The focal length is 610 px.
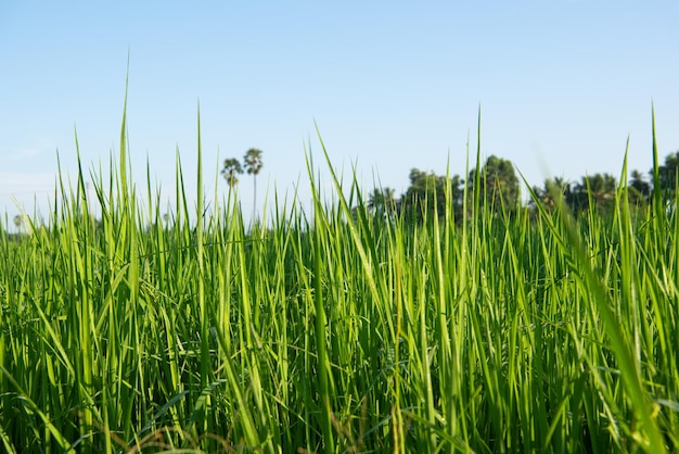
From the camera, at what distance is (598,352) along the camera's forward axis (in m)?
1.34

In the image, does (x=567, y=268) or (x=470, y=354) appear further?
(x=567, y=268)

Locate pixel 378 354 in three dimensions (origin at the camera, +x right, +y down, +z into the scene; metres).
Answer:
(0.11, 0.37, 1.78)

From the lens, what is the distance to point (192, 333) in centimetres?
202

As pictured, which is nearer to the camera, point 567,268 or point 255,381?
point 255,381

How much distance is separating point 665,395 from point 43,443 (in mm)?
1552

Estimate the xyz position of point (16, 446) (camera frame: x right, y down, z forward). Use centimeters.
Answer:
(-96, 66, 182)

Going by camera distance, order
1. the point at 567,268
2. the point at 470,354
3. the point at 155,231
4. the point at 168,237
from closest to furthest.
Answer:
the point at 470,354
the point at 567,268
the point at 155,231
the point at 168,237

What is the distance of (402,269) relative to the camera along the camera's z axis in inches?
62.0

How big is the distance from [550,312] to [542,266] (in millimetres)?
1695

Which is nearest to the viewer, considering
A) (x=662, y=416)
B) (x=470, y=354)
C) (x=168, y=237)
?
(x=662, y=416)

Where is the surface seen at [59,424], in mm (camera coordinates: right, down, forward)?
(-726, 510, 1579)

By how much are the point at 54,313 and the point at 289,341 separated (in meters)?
0.77

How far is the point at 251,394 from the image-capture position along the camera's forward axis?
1464 millimetres

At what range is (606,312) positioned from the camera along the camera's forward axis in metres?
0.67

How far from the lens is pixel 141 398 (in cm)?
178

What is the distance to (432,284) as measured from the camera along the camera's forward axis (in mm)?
1614

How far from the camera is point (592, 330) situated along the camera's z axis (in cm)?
135

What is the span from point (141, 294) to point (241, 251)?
371 mm

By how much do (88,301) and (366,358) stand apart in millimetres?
743

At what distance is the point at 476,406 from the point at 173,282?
1200 millimetres

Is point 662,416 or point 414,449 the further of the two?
point 414,449

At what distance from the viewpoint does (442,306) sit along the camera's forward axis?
1172 mm
